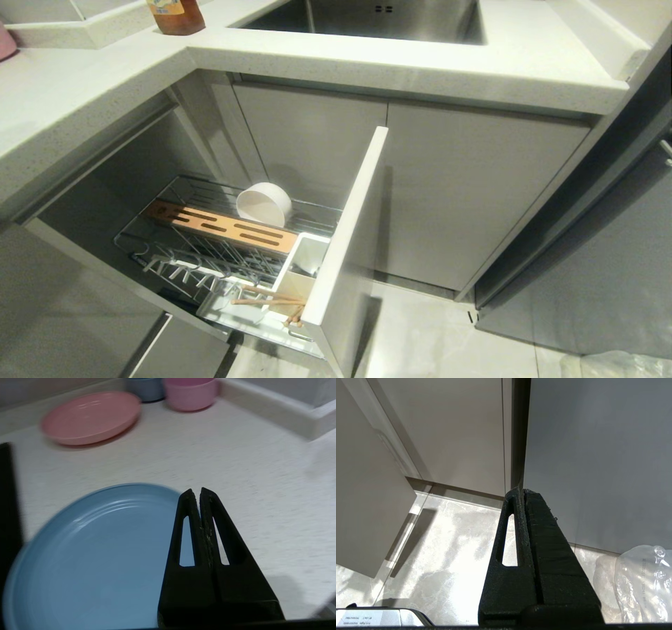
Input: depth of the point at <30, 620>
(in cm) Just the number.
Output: 21.9
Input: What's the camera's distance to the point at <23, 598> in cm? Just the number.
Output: 23.1
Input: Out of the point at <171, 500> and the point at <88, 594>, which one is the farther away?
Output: point at <171, 500>
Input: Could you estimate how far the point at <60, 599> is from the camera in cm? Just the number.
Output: 23.8
